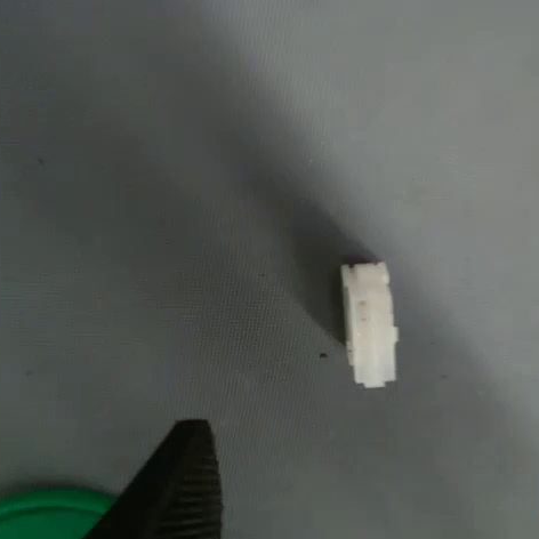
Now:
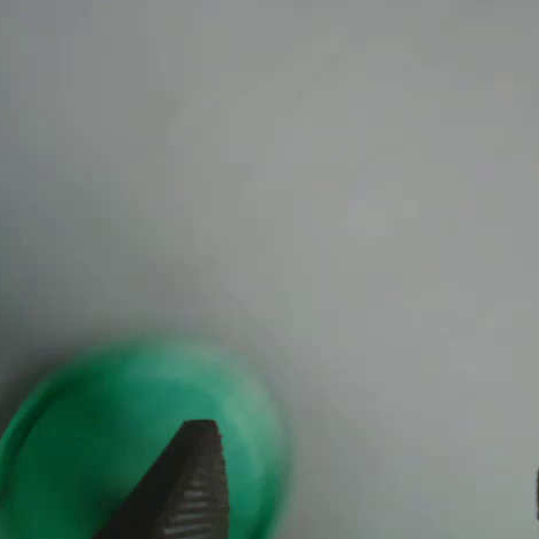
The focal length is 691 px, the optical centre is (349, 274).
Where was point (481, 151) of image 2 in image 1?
out of view
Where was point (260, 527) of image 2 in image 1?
out of view
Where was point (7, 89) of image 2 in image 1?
out of view
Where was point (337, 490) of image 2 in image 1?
out of view
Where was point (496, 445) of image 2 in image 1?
out of view
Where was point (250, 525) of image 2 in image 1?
out of view
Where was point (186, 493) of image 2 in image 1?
on the gripper
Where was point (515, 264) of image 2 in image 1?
out of view
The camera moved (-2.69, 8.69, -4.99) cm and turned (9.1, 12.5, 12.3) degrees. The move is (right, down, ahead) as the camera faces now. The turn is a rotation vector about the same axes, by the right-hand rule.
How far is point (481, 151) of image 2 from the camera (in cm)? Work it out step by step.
Match in image 1: out of view, so can't triangulate
Depth by eye ≈ 24.1 cm
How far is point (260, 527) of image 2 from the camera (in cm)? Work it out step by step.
Match in image 1: out of view, so can't triangulate
Depth by eye ≈ 23.5 cm
